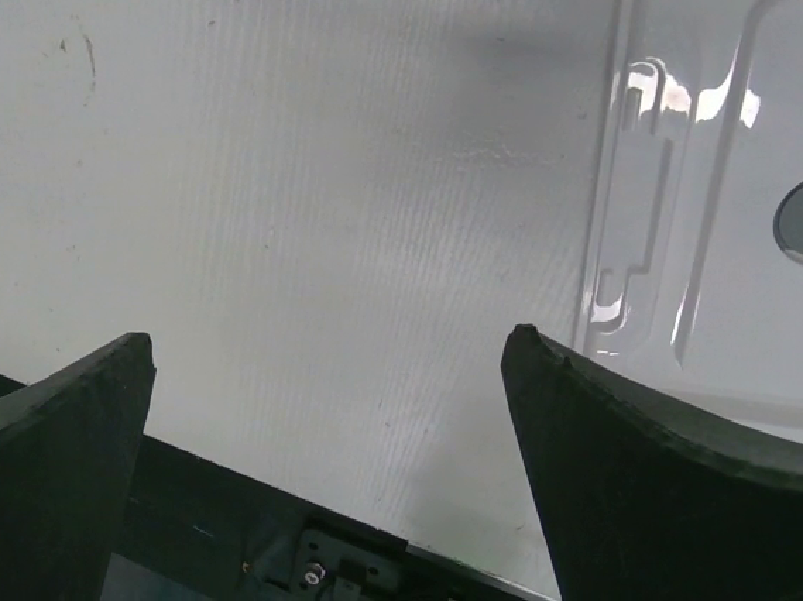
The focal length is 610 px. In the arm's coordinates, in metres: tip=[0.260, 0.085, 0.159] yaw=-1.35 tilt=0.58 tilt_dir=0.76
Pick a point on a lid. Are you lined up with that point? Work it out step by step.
Lid: pixel (778, 206)
Going straight down, the gripper lands at: (424, 188)
Gap right in the image ≈ 0.133 m
Gap up in the image ≈ 0.009 m (measured parallel to the ground, though from here the point appears below the landing spot)
Image right, in the arm's axes = (cos(yaw), sin(yaw)) = (cos(-1.35), sin(-1.35)) = (0.219, -0.976)
Image up, in the arm's axes = (-sin(yaw), cos(yaw)) = (0.976, 0.219)
Move = gap right × image right + gap up × image up = 0.133 × (0.219, -0.976) + 0.009 × (0.976, 0.219) = (0.038, -0.128) m
New position = tip + move = (0.260, 0.085) + (0.038, -0.128) = (0.298, -0.043) m
Length of the move = √(0.038² + (-0.128)²) = 0.134 m
Lined up (within 0.02 m)? 0.134 ≥ 0.02, so no
